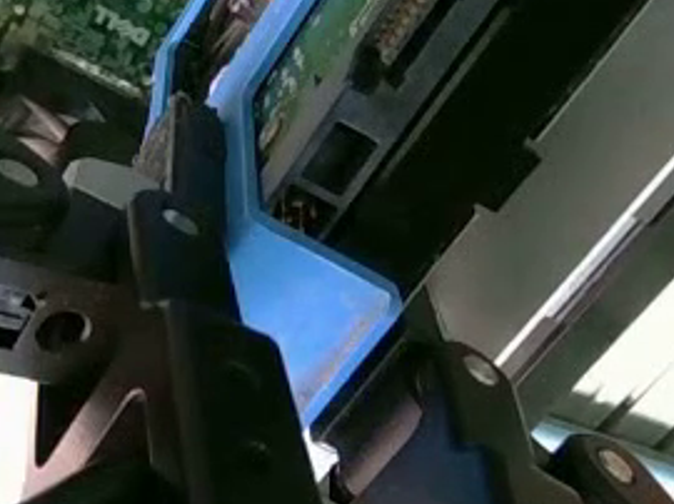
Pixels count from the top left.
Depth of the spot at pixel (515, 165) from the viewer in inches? Roughly 5.4in
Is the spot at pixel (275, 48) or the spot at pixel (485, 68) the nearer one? The spot at pixel (485, 68)
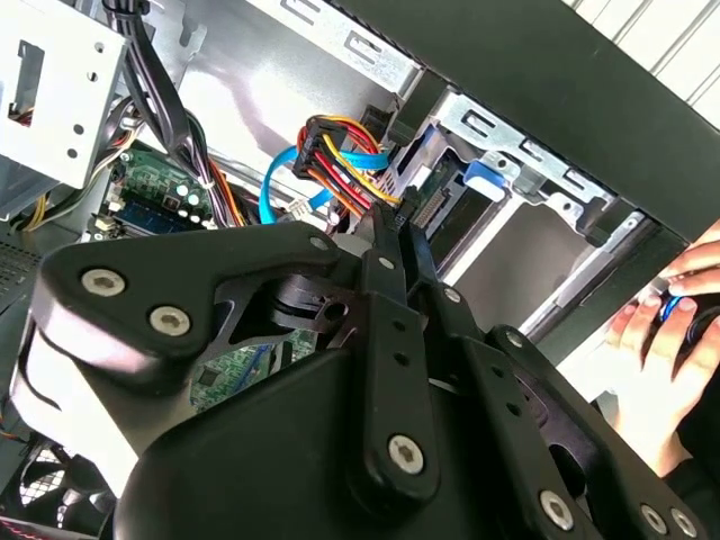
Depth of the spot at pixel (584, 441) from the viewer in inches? Roughly 3.8in
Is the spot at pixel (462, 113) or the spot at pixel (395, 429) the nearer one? The spot at pixel (395, 429)
